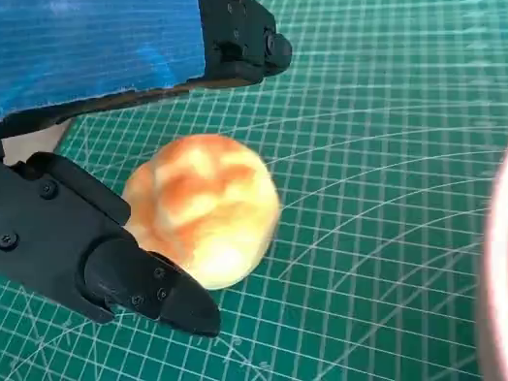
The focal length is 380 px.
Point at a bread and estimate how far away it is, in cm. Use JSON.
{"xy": [203, 201], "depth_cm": 16.3}
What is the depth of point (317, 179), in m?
0.20
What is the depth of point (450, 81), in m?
0.22
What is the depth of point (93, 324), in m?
0.19
